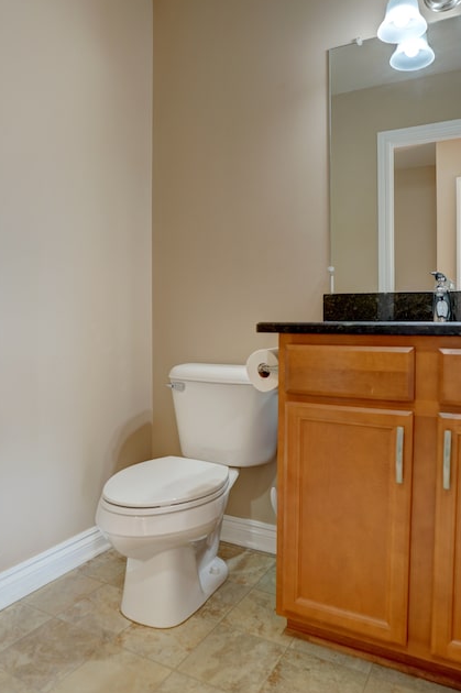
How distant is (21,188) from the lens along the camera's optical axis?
5.22 feet

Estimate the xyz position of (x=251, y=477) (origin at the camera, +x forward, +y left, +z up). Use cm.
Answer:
(196, -9, -55)

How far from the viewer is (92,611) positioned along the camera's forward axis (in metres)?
1.54

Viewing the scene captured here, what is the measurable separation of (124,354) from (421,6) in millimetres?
1714

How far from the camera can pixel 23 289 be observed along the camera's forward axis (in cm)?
161

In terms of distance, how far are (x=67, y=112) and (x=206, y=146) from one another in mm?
578

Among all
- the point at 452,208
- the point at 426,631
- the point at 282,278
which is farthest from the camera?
the point at 282,278

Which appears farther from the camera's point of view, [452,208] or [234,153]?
[234,153]

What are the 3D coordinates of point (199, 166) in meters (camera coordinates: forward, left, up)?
(2.04, 0.14, 0.79)

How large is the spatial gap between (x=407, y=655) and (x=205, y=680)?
1.75 feet

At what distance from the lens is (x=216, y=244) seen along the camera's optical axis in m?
2.00

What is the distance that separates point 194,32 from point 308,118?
0.73 m

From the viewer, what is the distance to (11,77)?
5.07 ft

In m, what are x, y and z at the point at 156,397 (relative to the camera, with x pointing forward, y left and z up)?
(2.20, 0.35, -0.24)

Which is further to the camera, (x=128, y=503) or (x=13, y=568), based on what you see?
(x=13, y=568)

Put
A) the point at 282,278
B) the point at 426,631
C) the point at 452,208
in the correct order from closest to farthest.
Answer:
the point at 426,631, the point at 452,208, the point at 282,278

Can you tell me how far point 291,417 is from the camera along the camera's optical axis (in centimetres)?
129

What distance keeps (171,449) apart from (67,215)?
1111 millimetres

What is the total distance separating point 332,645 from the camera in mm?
1354

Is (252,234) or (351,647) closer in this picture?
(351,647)

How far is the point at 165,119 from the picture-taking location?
2133 mm

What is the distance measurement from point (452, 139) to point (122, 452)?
1.77m

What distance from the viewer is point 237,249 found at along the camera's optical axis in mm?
1945
